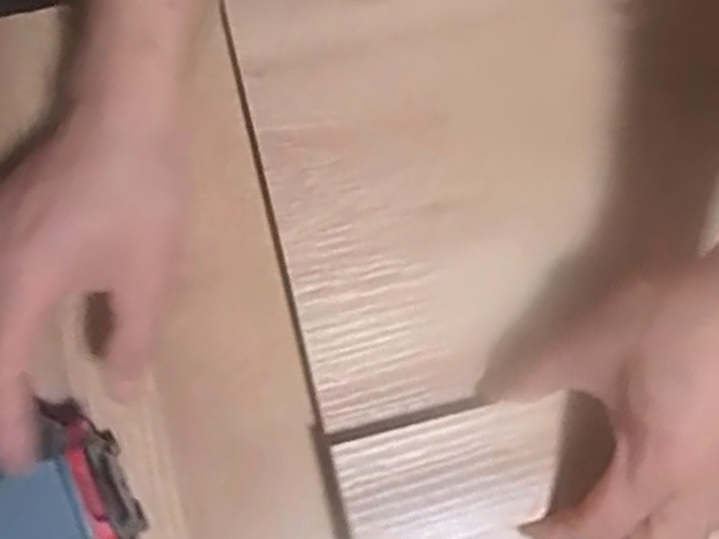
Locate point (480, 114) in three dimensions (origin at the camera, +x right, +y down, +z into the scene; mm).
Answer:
(68, -89, 463)

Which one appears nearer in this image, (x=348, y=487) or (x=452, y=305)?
(x=348, y=487)

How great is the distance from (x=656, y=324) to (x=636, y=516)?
3.26 inches

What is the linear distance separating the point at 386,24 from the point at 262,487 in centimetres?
26.2

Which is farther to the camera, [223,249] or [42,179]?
[223,249]

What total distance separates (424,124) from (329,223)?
79mm

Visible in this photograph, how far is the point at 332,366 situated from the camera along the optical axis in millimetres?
428

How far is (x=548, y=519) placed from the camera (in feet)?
1.32

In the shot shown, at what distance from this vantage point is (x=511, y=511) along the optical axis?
16.18 inches

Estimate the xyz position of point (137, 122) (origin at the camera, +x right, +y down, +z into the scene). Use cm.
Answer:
(-9.3, -6.1, 32.9)

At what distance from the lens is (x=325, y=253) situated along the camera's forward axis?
0.44 m

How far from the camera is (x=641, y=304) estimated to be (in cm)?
38.4

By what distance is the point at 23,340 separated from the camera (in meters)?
0.32

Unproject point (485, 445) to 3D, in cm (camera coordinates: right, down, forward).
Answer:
(5.8, 8.0, 41.3)

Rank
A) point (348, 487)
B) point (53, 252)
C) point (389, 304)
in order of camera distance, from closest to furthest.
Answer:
point (53, 252)
point (348, 487)
point (389, 304)

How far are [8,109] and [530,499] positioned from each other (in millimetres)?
344

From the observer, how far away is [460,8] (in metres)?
0.47

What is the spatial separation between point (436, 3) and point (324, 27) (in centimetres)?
7.0

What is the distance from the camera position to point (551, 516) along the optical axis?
1.319 feet

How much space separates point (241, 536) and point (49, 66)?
27.8 centimetres

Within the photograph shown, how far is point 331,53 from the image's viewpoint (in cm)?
46.0

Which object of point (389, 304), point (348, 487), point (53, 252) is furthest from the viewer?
point (389, 304)

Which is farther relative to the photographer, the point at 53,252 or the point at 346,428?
the point at 346,428
